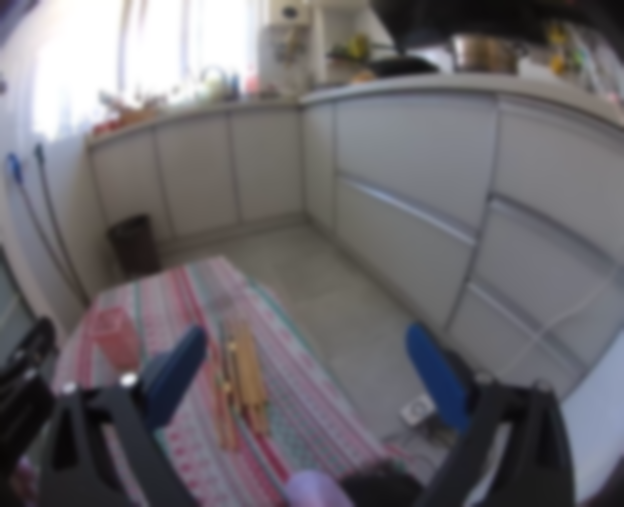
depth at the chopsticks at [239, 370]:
37.6 centimeters
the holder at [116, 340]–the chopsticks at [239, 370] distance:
24.0 centimeters
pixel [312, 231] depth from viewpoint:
147.0 centimeters
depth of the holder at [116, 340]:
32.5 centimeters
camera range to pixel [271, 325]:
47.7 centimeters
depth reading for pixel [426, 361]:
8.8 centimeters
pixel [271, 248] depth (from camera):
130.8 centimeters
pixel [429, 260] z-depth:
67.3 centimeters
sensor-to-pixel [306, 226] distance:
153.4 centimeters
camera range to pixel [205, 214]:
128.0 centimeters
